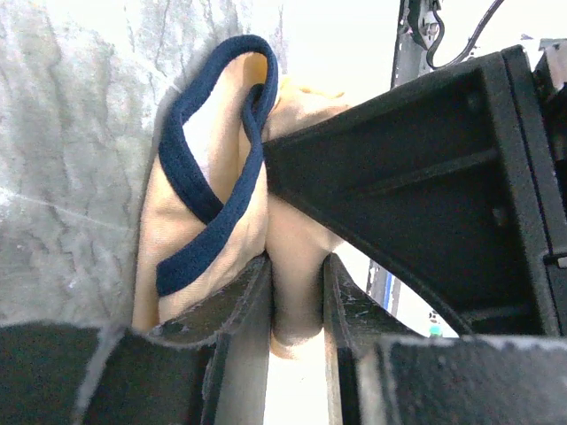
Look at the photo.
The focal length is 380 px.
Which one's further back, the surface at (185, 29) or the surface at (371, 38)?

surface at (371, 38)

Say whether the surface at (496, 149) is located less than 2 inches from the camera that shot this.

Nope.

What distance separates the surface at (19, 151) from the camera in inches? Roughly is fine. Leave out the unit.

3

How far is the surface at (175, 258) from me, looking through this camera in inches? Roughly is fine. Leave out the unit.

4

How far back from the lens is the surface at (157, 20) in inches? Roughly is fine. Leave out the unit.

4

